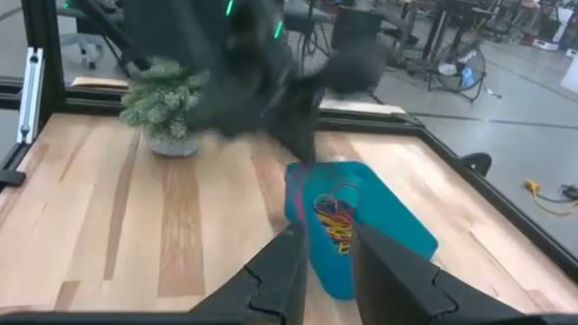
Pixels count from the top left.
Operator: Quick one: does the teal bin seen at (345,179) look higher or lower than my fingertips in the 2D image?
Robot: Higher.
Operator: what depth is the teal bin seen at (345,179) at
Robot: About 0.545 m.
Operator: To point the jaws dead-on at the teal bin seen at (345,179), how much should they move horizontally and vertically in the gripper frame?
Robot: 0.061 m to the right / 0.148 m down.
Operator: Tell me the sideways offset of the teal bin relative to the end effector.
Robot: 0.061 m to the right.
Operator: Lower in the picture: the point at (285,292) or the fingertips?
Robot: The point at (285,292).
